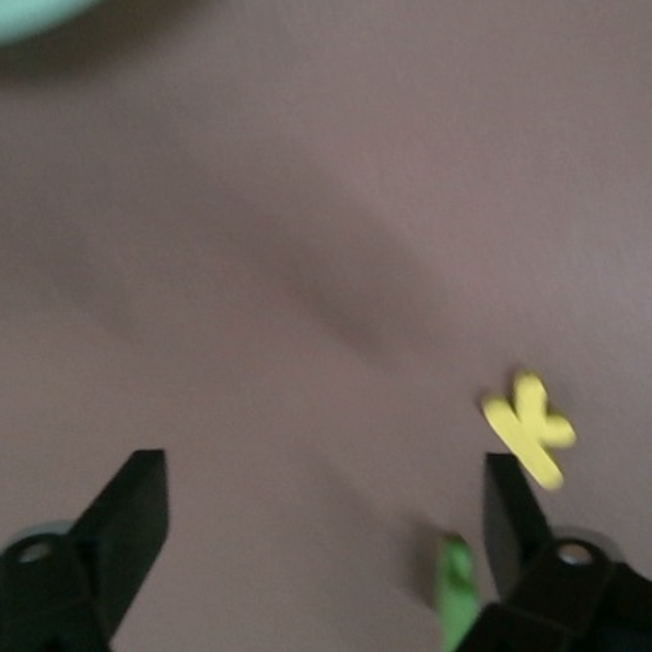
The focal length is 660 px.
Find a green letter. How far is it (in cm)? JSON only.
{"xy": [454, 591], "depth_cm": 21.9}
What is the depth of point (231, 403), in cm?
22.8
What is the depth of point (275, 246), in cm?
21.8
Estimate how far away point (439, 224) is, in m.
0.213
